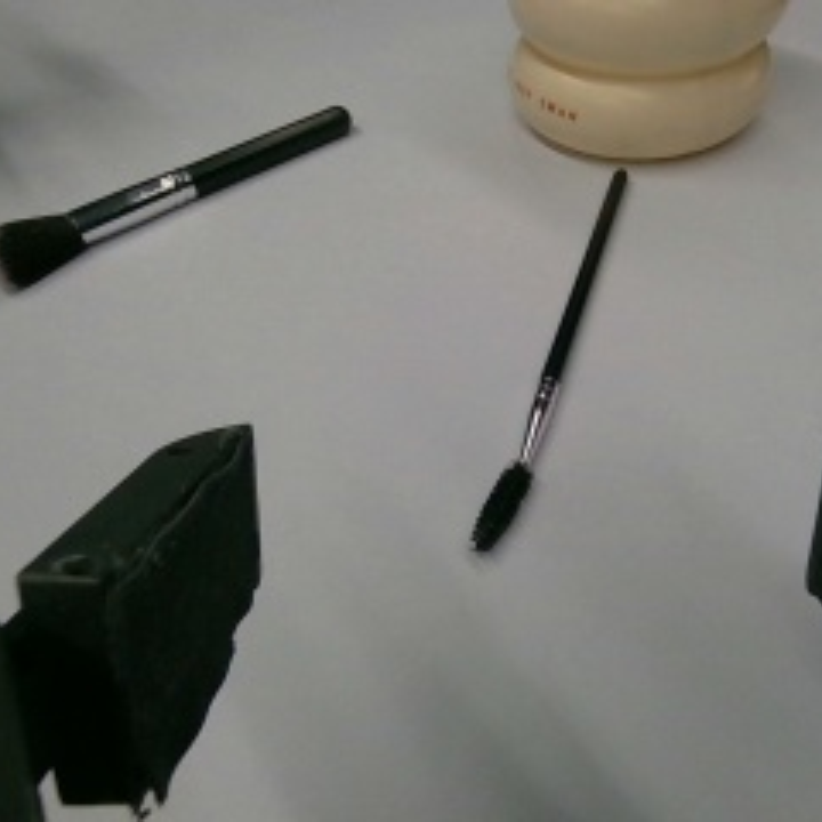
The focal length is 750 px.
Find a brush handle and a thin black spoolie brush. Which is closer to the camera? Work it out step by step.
Brush handle: at (131, 207), depth ≈ 27.5 cm
Thin black spoolie brush: at (505, 501), depth ≈ 17.7 cm
Compare the depths: 17.7 < 27.5
Closer: thin black spoolie brush
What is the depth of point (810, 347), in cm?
20.8
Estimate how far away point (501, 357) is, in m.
0.21
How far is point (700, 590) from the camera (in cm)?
16.2
